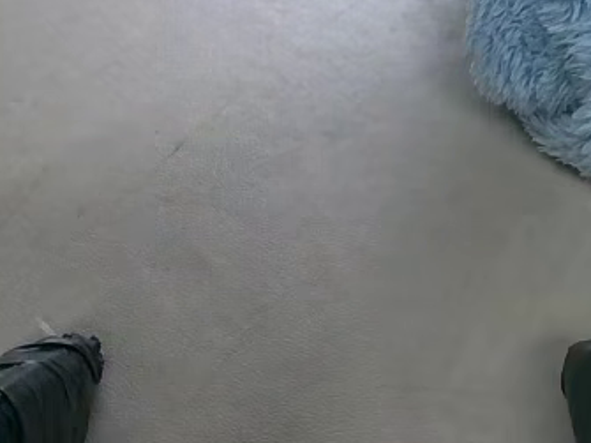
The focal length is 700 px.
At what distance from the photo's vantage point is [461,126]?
14.2 centimetres

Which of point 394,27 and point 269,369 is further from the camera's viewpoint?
point 394,27

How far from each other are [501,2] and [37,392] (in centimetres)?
9.9

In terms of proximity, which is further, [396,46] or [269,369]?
[396,46]

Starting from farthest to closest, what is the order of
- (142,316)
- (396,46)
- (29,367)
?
(396,46)
(142,316)
(29,367)

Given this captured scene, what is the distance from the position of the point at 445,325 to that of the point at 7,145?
3.49 inches

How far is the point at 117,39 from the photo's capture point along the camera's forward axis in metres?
0.159

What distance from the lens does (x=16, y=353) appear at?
8.2 cm

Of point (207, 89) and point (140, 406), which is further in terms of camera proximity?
point (207, 89)

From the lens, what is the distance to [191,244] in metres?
0.119

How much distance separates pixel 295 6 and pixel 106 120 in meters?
0.058

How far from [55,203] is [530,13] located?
88 mm

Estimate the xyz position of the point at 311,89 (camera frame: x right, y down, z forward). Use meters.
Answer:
(0.003, -0.027, 0.150)

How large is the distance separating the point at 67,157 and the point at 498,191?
0.081 m

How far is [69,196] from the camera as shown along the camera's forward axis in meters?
0.126

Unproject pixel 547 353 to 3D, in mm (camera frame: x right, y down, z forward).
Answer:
(39, 21, 108)

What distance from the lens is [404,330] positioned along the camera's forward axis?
10.9 cm

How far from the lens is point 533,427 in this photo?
0.099 m

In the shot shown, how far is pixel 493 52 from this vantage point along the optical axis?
13.0 centimetres

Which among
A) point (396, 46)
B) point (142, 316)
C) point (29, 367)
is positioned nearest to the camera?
point (29, 367)

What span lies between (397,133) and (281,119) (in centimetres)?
2.3

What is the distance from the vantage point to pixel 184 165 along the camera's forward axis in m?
0.132

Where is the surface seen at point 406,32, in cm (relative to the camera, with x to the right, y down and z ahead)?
(2.5, -4.3, 16.6)
